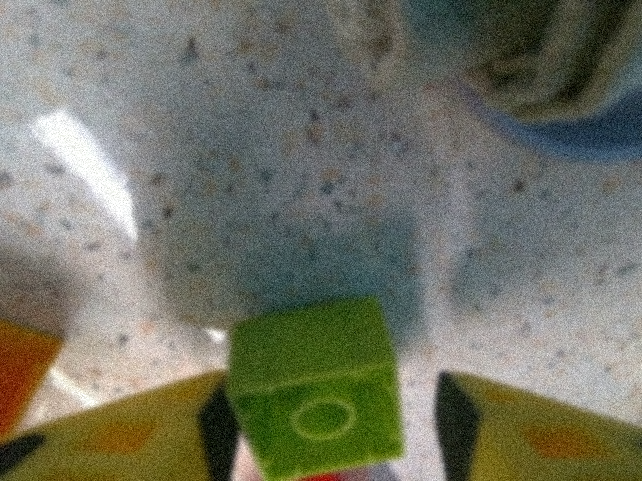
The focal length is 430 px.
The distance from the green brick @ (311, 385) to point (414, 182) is 4.5 centimeters.
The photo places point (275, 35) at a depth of 6.8 centimeters.
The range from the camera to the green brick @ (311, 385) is 8.5 centimeters.
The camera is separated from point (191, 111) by 7.3 centimeters.
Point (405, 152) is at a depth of 8.1 centimeters.
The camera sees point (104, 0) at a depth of 6.3 centimeters.
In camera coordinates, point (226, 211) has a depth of 8.3 centimeters.
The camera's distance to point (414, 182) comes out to 8.4 centimeters.
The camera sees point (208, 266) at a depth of 9.0 centimeters.
